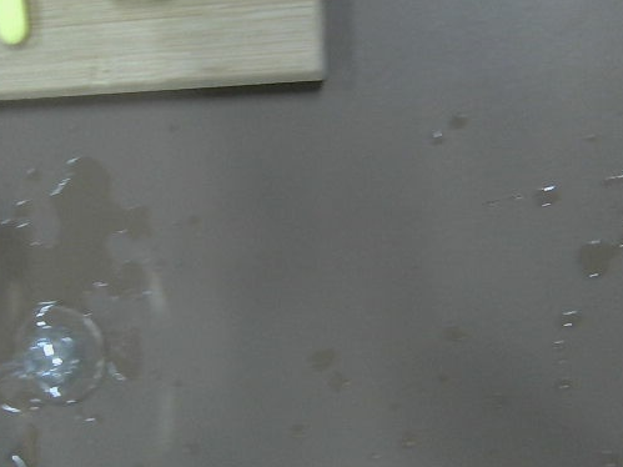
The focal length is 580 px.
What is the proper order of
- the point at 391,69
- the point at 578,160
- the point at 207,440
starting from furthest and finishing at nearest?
1. the point at 207,440
2. the point at 391,69
3. the point at 578,160

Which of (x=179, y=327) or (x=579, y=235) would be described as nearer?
(x=579, y=235)

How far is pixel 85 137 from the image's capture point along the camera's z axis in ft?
1.32

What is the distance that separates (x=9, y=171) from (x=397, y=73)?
0.910 feet

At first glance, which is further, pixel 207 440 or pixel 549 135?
pixel 207 440

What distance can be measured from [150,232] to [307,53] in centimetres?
15.7

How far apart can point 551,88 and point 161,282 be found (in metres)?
0.27

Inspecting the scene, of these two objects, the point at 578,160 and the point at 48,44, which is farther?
the point at 48,44

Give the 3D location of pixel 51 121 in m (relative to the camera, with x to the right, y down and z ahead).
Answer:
(-0.179, -0.077, 0.409)

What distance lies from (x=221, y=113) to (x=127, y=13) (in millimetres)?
85

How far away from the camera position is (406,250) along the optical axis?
1.157ft

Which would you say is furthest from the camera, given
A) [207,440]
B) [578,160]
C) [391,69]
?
[207,440]

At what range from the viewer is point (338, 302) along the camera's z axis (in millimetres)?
362

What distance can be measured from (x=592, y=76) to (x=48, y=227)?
36.5cm

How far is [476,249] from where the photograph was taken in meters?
0.34

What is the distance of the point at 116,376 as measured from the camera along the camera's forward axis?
0.40m

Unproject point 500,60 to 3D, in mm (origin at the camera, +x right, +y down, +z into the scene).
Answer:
(112, -103, 339)

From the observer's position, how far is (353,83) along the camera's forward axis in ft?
1.18

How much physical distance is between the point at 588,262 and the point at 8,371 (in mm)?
393

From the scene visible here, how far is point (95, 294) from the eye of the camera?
15.79 inches

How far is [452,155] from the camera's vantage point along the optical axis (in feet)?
1.14

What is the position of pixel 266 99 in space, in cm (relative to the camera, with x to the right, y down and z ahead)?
(-2.9, -8.6, 37.3)

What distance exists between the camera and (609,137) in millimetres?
325
